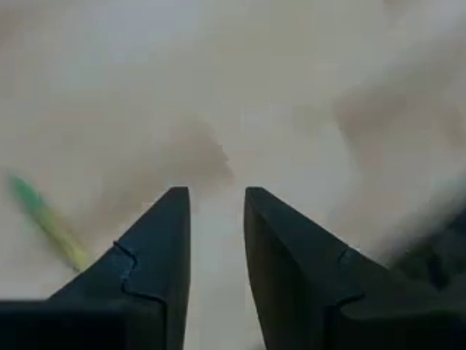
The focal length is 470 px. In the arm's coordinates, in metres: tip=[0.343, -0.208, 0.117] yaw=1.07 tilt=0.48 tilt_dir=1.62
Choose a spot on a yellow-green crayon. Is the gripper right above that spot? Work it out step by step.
Yellow-green crayon: at (45, 221)
Where the gripper would land: (103, 151)
Offset right in the picture ≈ -0.027 m
Offset up in the picture ≈ -0.031 m
Picture right, in the arm's axes = (cos(yaw), sin(yaw)) = (cos(1.07), sin(1.07)) = (0.480, 0.877)
Picture up, in the arm's axes = (-sin(yaw), cos(yaw)) = (-0.877, 0.480)
Move = offset right × picture right + offset up × picture up = -0.027 × (0.480, 0.877) + (-0.031) × (-0.877, 0.480) = (0.014, -0.039) m
New position = tip + move = (0.343, -0.208) + (0.014, -0.039) = (0.357, -0.247) m
Distance to move = √(0.014² + (-0.039)²) = 0.041 m
Lined up (within 0.02 m)? 0.041 ≥ 0.02, so no
